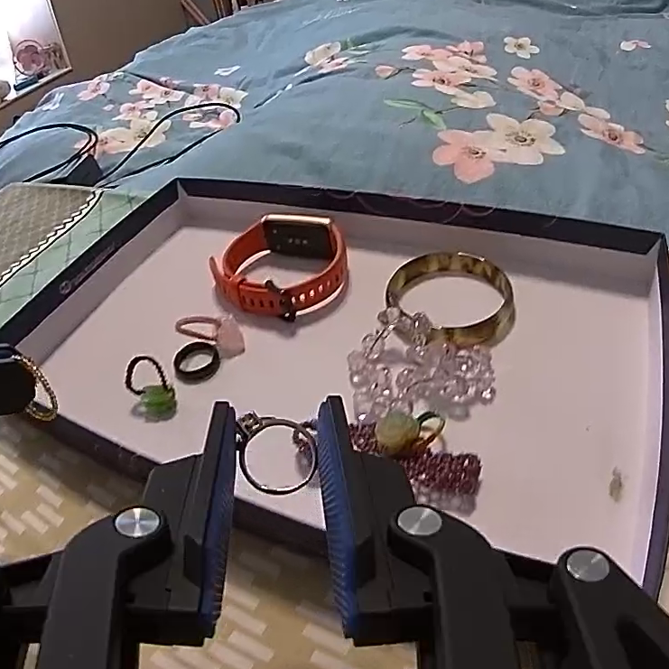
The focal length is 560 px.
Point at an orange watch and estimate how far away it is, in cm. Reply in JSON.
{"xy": [312, 238], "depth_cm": 29.9}
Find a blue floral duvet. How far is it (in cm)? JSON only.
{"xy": [583, 75], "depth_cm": 69.5}
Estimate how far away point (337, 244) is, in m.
0.28
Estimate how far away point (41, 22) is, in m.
2.20
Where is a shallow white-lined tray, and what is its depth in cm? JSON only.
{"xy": [578, 433], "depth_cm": 18.6}
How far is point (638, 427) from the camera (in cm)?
17.9
